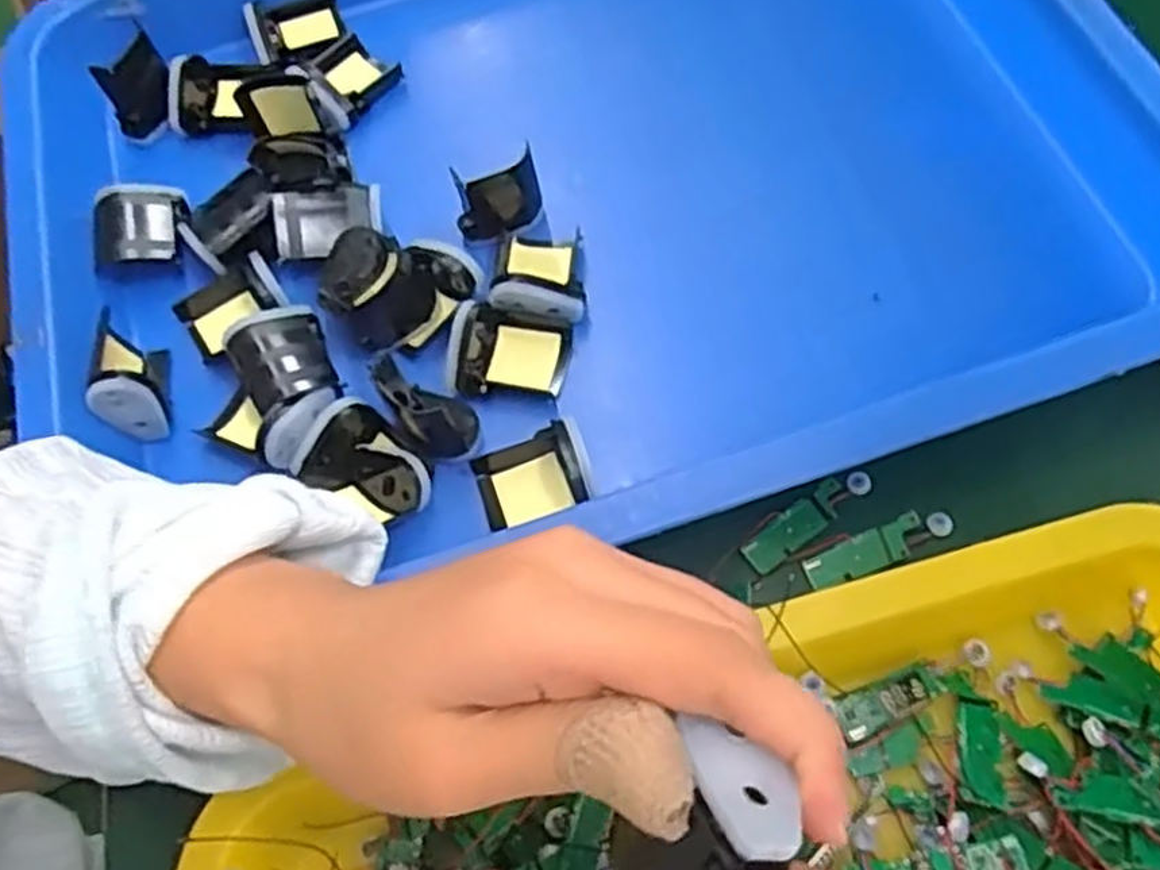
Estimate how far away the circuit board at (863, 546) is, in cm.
32.1
